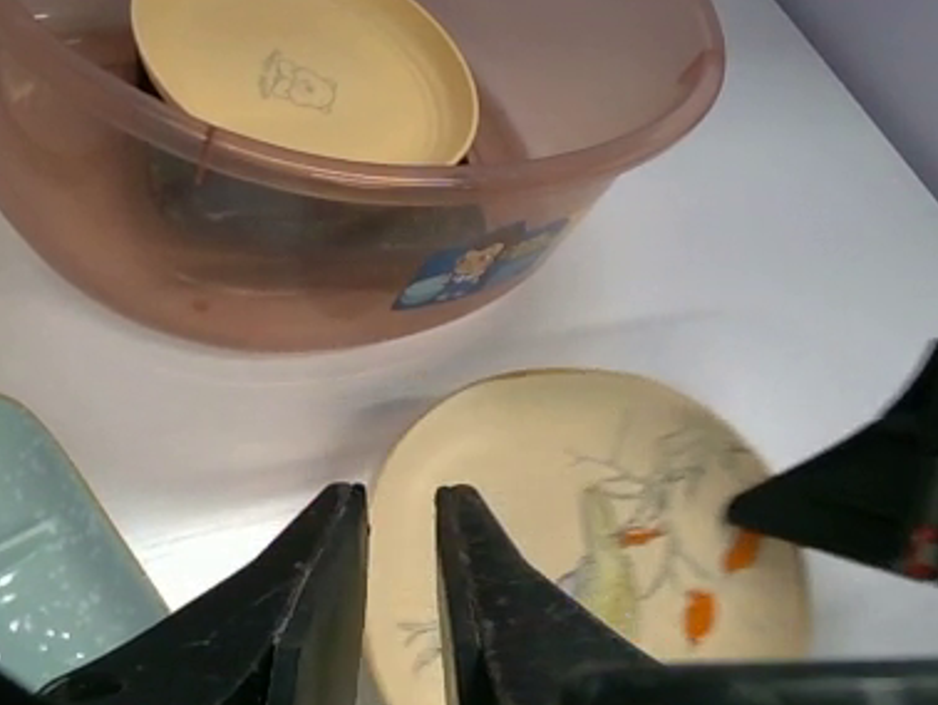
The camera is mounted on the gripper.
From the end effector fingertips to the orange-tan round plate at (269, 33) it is 444 millimeters.
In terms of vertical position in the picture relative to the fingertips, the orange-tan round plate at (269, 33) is further up.
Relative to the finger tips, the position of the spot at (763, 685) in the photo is lower.
